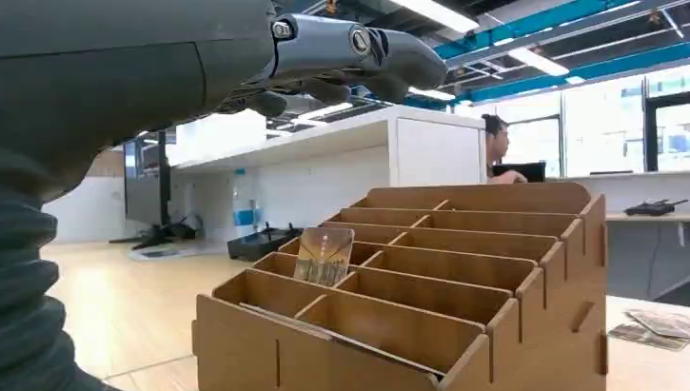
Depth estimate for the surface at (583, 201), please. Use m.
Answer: 0.245 m.
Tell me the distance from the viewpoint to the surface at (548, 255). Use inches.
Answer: 7.7 in.
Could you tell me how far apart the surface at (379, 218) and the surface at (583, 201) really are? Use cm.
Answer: 15.1 cm.
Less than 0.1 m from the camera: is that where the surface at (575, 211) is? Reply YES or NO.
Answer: NO.
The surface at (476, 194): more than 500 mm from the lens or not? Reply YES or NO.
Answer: NO.
